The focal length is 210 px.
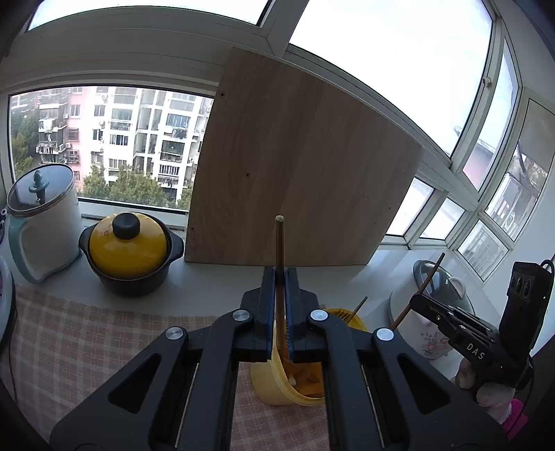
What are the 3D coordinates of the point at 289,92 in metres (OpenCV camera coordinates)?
(0.018, -0.208, 0.309)

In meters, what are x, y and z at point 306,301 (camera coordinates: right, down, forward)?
(0.013, 0.038, 0.091)

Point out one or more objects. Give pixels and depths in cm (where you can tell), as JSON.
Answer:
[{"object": "brown chopstick", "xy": [279, 249]}, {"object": "white jar", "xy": [45, 225]}, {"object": "yellow-lidded pot", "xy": [128, 249], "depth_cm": 26.5}, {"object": "table", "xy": [208, 291], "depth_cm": 37.9}, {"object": "checked cloth", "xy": [86, 340]}, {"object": "yellow container", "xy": [274, 388]}]

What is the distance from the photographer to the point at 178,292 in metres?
0.35

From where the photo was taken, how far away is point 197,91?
31.8 centimetres

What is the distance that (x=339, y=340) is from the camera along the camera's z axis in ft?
0.21

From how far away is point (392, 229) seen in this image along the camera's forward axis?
86.3cm

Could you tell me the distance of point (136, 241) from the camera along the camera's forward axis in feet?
0.92

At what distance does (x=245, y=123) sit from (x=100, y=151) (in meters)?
0.34

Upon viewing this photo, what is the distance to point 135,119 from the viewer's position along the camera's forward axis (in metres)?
0.33

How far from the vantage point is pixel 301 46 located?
1.117 ft

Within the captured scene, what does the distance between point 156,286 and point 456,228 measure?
5.704ft

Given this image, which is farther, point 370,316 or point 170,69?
point 370,316

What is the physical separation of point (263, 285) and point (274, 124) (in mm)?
300

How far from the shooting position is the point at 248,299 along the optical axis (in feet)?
0.30

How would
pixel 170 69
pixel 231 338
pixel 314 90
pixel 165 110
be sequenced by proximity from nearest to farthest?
1. pixel 231 338
2. pixel 170 69
3. pixel 314 90
4. pixel 165 110

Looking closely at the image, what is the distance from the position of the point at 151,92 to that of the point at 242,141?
0.23 meters

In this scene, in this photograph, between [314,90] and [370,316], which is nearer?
[314,90]
